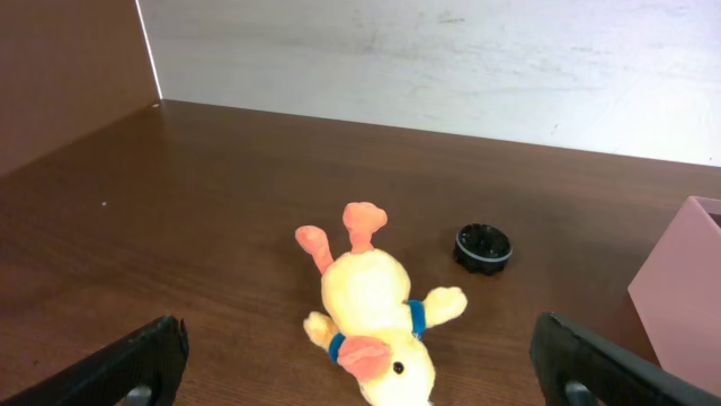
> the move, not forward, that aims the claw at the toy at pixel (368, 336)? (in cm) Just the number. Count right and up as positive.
(0.5, -10.2)
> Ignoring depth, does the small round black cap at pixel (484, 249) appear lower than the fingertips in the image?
no
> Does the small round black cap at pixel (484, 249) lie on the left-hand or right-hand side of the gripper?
right
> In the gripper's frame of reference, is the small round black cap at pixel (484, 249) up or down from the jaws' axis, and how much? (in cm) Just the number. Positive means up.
-12.2
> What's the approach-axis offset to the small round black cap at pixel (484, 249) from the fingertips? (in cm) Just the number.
22.6
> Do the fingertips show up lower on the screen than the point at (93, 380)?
no
